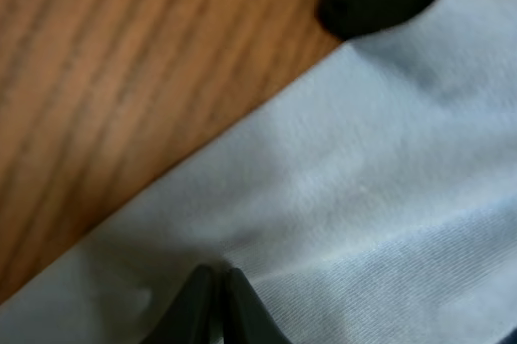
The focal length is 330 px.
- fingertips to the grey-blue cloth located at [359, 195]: 5.4 centimeters
